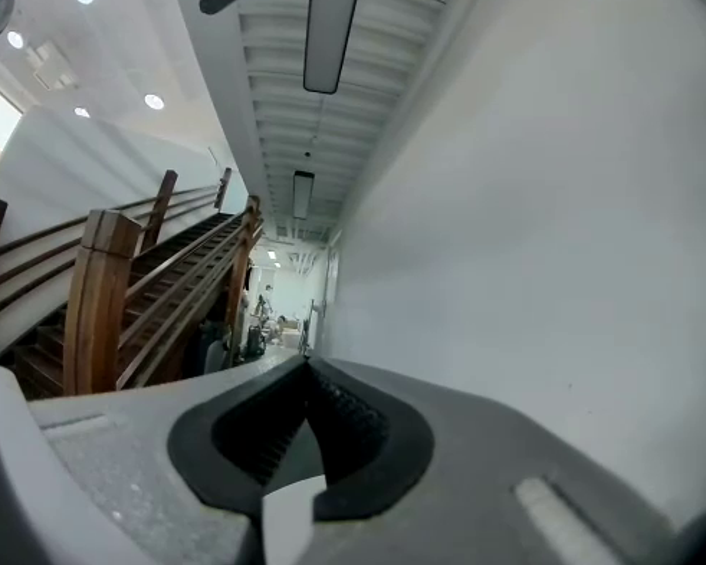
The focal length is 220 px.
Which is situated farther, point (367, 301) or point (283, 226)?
point (283, 226)

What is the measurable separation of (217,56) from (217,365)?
2514 mm

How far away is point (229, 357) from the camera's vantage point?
2.167 m

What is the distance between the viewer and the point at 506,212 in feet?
1.753

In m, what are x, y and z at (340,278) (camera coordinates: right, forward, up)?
(-0.161, 2.731, 0.052)

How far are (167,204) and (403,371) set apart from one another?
11.944 ft

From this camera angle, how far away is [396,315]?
45.51 inches

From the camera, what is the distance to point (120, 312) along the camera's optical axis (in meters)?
0.618

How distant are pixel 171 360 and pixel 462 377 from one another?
1.922 m

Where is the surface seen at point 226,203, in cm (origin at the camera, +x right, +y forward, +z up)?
(-253.1, 365.7, 157.3)

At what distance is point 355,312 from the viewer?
1879 mm

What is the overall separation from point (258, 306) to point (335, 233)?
69.59 inches

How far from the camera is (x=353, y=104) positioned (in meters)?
1.305

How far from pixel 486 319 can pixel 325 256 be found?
3188 mm

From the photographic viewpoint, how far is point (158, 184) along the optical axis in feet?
7.058

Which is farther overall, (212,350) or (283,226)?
(283,226)

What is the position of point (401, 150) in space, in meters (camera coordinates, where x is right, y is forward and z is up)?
(0.340, 1.224, 0.821)

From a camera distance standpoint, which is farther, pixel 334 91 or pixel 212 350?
pixel 212 350

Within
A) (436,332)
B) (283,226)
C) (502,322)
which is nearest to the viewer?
(502,322)

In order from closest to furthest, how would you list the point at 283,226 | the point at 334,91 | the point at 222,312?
the point at 334,91 < the point at 222,312 < the point at 283,226

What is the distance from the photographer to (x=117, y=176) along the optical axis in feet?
4.532

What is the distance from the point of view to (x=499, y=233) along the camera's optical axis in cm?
56.2

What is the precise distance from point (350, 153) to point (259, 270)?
8.073ft
